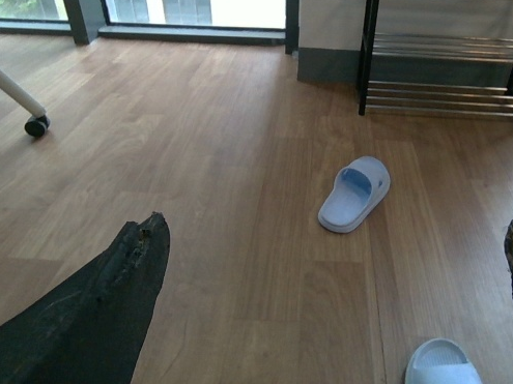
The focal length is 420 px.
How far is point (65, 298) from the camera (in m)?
0.069
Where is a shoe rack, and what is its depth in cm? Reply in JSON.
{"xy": [488, 101], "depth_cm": 127.1}
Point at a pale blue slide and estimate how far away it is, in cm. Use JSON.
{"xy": [362, 184], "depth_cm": 86.5}
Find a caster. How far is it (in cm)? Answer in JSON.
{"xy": [37, 125], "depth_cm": 107.2}
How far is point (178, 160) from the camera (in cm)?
97.7
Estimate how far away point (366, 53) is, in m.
1.225
